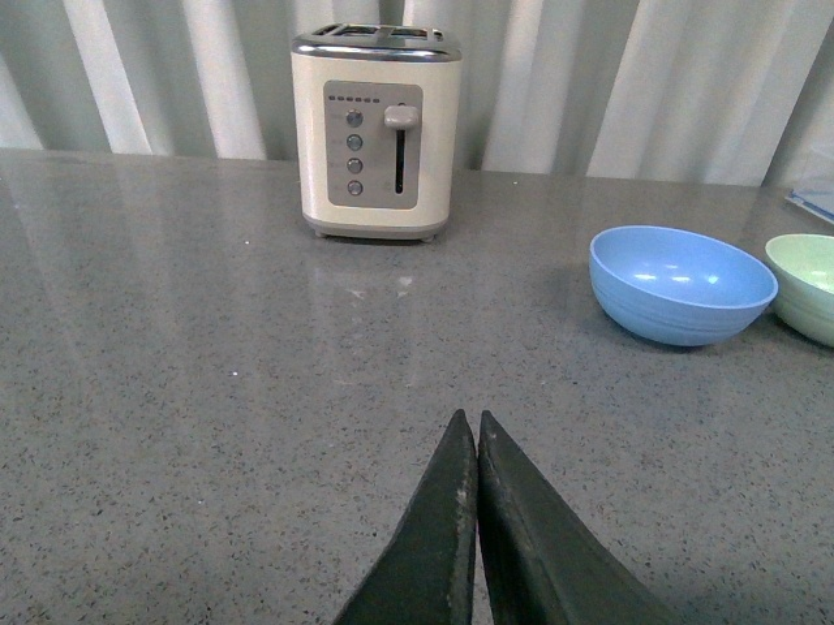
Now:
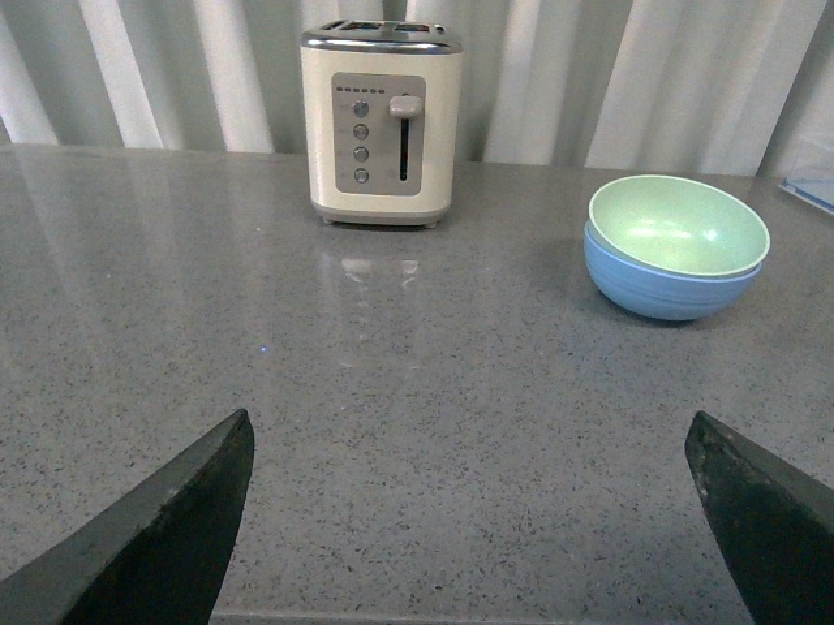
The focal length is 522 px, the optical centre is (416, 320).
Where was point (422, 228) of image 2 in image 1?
[419, 242]
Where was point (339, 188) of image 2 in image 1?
[332, 200]
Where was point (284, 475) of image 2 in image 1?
[266, 525]
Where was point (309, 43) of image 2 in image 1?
[301, 49]
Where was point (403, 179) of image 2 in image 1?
[398, 191]
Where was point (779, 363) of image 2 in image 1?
[796, 394]
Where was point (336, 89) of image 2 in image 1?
[329, 98]
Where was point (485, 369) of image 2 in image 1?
[484, 400]
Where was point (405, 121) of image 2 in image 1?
[401, 132]
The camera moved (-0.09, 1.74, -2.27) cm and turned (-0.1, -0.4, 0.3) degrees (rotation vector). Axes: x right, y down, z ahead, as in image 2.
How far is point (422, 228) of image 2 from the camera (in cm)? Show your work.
In image 1: (419, 242)
Lens distortion: small
Without the rotation = (419, 242) rotated by (0.1, 0.4, -0.3) degrees = (422, 241)
Shift in y = 241 - 228 = 13 px
Pixels from centre = 241 - 320 = -79 px
Depth = (focal length × move down - pixels from centre × move ahead) / shift = (522 × 1.74 - (-79) × (-2.27)) / 13 = (908.28 - 179.33) / 13 = 728.95 / 13 = 56.1 cm
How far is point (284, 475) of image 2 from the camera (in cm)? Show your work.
In image 1: (266, 525)
Lens distortion: small
Without the rotation = (266, 525) rotated by (0.1, 0.4, -0.3) degrees = (271, 524)
Shift in y = 524 - 475 = 49 px
Pixels from centre = 524 - 320 = 204 px
Depth = (focal length × move down - pixels from centre × move ahead) / shift = (522 × 1.74 - 204 × (-2.27)) / 49 = (908.28 - (-463.08)) / 49 = 1371.36 / 49 = 28.0 cm
